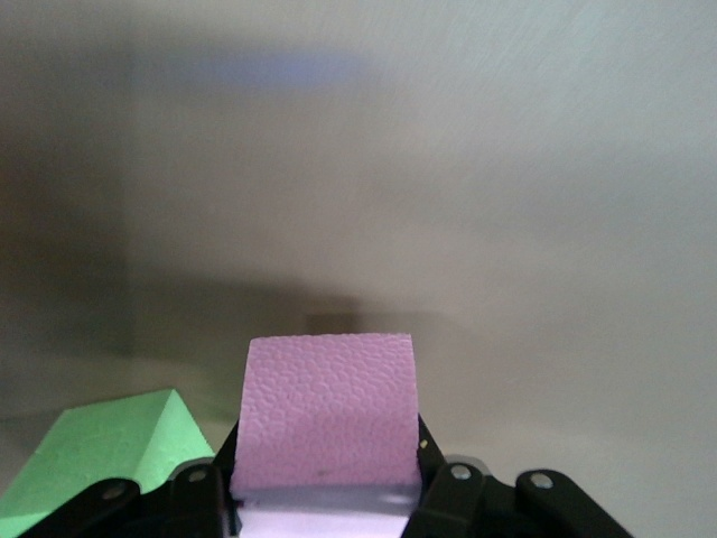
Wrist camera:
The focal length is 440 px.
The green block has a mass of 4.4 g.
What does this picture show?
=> A pink textured block sits between the black fingers of a gripper, with a green block to the left and a plain, greyish, softly reflective surface behind them.
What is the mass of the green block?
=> The green block has a mass of 4.4 g.
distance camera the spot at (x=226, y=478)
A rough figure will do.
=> 0.12 m, roughly.
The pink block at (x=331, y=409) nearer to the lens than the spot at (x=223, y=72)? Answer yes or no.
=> Yes.
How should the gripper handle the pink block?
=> Hold it gently but steadily by its sides, since it looks like foam and could dent if squeezed hard.
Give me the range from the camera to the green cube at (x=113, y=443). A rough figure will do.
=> Maybe 0.19 m.
